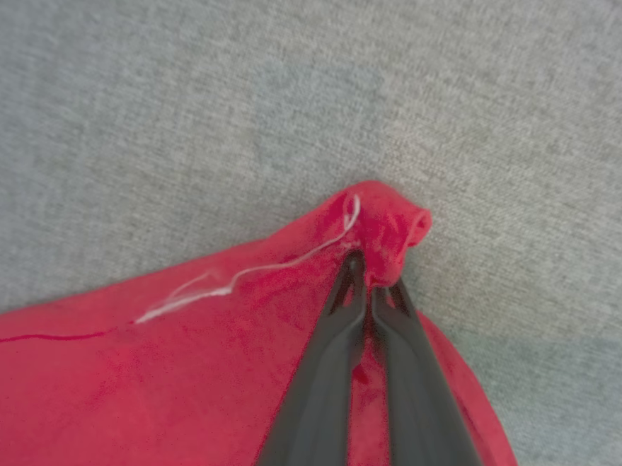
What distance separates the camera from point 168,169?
0.098 meters

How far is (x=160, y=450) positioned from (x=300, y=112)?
109 mm

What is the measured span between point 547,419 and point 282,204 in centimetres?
10.7

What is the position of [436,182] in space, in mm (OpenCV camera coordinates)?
(34, -14, 90)

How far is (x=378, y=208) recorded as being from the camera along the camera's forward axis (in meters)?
0.087

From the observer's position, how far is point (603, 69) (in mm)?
81

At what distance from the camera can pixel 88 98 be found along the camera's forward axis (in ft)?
0.320

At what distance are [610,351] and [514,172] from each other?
0.064 meters

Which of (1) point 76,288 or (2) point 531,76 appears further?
(1) point 76,288

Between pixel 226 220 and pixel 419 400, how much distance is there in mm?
67

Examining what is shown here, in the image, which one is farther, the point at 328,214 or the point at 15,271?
the point at 15,271

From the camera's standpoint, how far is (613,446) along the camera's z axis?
0.330 feet

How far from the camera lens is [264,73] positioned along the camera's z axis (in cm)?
9.1

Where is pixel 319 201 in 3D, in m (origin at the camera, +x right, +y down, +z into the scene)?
(0.002, -0.009, 0.095)

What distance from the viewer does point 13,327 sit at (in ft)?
0.358

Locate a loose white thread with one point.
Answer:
(222,291)

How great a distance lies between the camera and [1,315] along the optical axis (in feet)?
0.372
